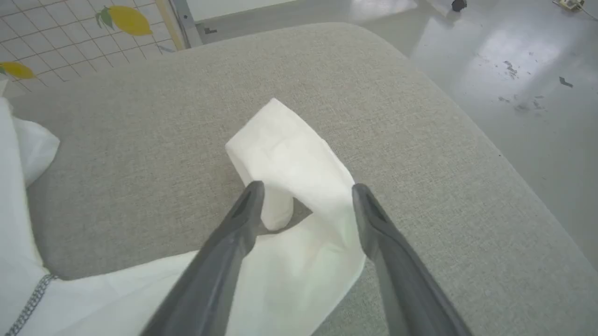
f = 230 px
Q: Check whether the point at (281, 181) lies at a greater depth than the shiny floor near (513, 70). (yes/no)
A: no
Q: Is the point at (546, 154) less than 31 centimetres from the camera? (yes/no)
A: no
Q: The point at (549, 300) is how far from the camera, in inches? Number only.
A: 6.2
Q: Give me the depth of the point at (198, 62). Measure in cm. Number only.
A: 25.3
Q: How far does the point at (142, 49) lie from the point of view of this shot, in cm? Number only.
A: 65.1
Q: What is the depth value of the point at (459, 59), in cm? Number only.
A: 87.8
